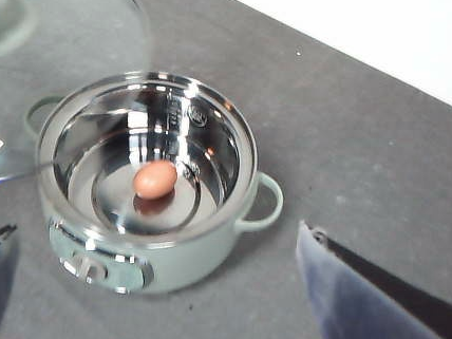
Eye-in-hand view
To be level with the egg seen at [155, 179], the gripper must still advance 38 cm.
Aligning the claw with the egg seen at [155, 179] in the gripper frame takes 1 cm to the left and 16 cm down.
